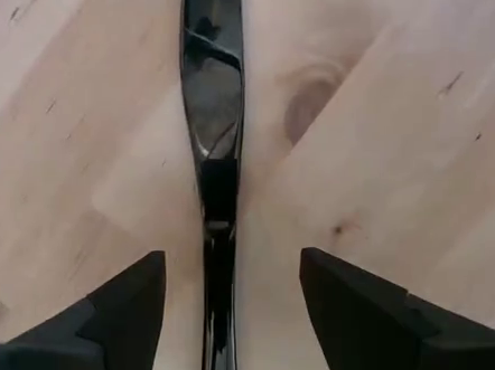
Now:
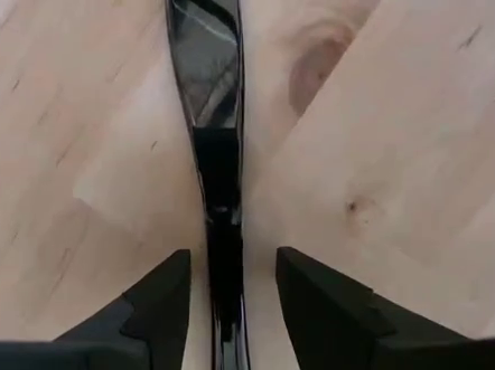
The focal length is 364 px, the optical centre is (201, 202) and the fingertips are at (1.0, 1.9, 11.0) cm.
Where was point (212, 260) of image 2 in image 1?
[208, 271]
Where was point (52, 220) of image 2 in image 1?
[70, 226]
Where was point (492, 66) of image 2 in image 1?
[472, 107]
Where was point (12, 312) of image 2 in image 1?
[28, 303]
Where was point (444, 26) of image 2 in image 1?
[427, 71]
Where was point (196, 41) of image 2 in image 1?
[204, 76]
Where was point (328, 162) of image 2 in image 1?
[317, 189]
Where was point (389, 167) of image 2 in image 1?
[373, 194]
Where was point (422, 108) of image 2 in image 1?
[406, 143]
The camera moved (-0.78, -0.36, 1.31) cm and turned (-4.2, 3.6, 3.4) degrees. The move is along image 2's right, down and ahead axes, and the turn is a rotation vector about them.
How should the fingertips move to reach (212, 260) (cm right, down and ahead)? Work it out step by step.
Match in image 1: (208, 271)
Lens distortion: small
With the camera's turn undone = (208, 271) rotated by (4.2, -3.6, -3.4) degrees = (188, 244)
Disparity in x = 188 - 212 = -24 px
Pixels from centre = 188 - 201 = -13 px
Depth = (focal length · move right - pixels from centre · move ahead) / disparity = (364 · (-0.78) - (-13) · 1.31) / (-24) = (-283.92 - (-17.03)) / (-24) = -266.89 / (-24) = 11.1 cm
Right of the camera = (x - centre x) · depth / focal length = (212 - 201) · 11.1 / 364 = 0.3 cm
Down from the camera = (y - centre y) · depth / focal length = (260 - 202) · 11.1 / 364 = 1.8 cm
Offset = (right, down, depth) - fingertips = (0.3, 1.8, 11.1) - (1.0, 1.9, 11.0) = (-0.7, -0.1, 0.1) cm
If I closed now, would that point be between the fingertips? yes
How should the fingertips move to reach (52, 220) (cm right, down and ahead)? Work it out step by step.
Match in image 1: (70, 226)
Lens distortion: small
With the camera's turn undone = (70, 226) rotated by (4.2, -3.6, -3.4) degrees = (45, 208)
Disparity in y = 208 - 220 = -12 px
Pixels from centre = 208 - 202 = 6 px
Depth = (focal length · move down - pixels from centre · move ahead) / disparity = (364 · (-0.36) - 6 · 1.31) / (-12) = (-131.04 - 7.86) / (-12) = -138.9 / (-12) = 11.6 cm
Right of the camera = (x - centre x) · depth / focal length = (52 - 201) · 11.6 / 364 = -4.7 cm
Down from the camera = (y - centre y) · depth / focal length = (220 - 202) · 11.6 / 364 = 0.6 cm
Offset = (right, down, depth) - fingertips = (-4.7, 0.6, 11.6) - (1.0, 1.9, 11.0) = (-5.7, -1.3, 0.6) cm
If I closed now, would that point be between the fingertips? no
